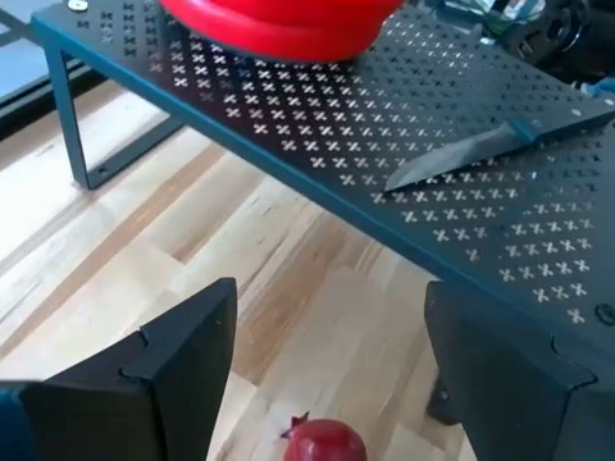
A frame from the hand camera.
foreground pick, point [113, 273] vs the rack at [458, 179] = rack at [458, 179]
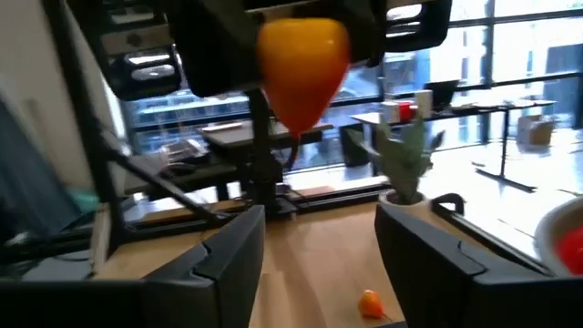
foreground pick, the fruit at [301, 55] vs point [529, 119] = fruit at [301, 55]
